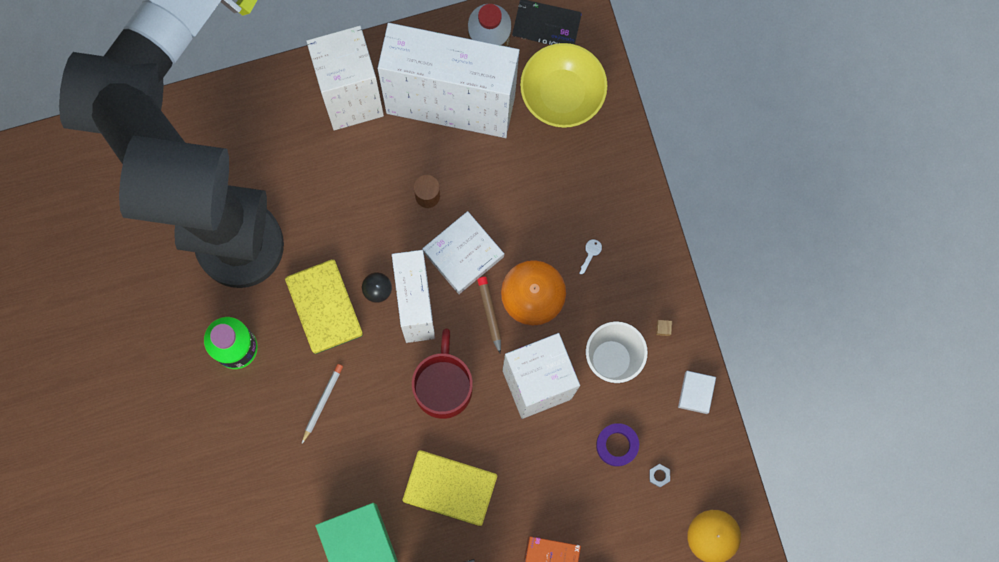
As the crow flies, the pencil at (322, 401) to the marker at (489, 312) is 0.25 m.
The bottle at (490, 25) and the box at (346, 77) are 0.21 m apart.
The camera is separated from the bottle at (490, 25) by 2.23 m.
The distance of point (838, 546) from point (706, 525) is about 0.76 m.
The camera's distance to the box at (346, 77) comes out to 2.15 m.
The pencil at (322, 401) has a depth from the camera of 2.28 m.
